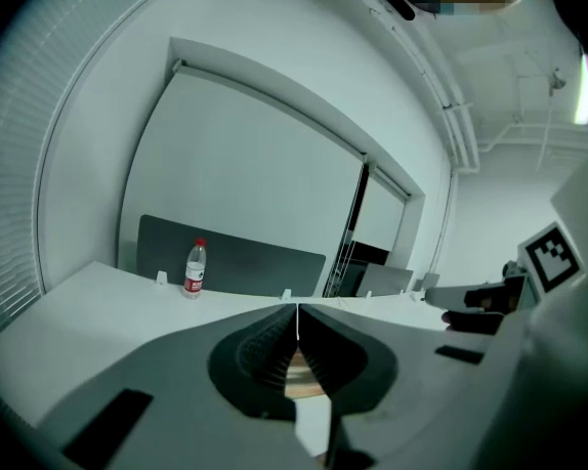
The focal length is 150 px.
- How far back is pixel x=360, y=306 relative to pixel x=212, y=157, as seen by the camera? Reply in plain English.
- About 22.9 centimeters further away.
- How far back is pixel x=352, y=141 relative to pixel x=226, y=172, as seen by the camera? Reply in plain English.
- About 25.1 centimeters further away.
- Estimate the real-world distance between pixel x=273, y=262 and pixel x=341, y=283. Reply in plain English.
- Close to 86.7 centimeters.
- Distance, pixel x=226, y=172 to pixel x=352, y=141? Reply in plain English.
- Roughly 84.3 centimeters in a straight line.
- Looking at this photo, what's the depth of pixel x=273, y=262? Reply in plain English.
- Looks like 65.3 centimeters.
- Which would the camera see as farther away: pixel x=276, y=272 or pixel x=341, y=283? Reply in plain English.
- Looks like pixel x=341, y=283.
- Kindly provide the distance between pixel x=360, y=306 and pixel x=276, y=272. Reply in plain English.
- Roughly 57.2 centimeters in a straight line.
